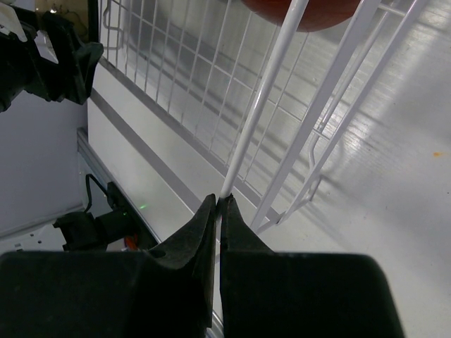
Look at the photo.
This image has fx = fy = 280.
Give the along-axis distance from the fingertip plane to the red bowl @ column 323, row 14. [centimetres]
8.7 centimetres
For alignment with the red bowl, what lateral step should the arm take? [centimetres]
right: 5.7 centimetres
